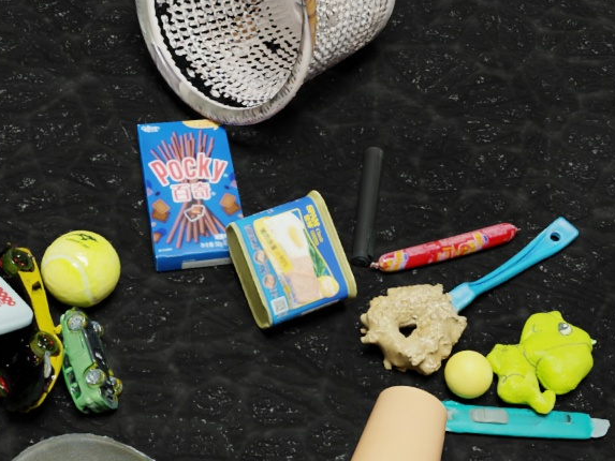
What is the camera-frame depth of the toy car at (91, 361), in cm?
80.7
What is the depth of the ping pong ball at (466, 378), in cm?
83.6
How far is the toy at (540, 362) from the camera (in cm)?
85.6
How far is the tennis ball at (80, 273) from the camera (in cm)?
84.2
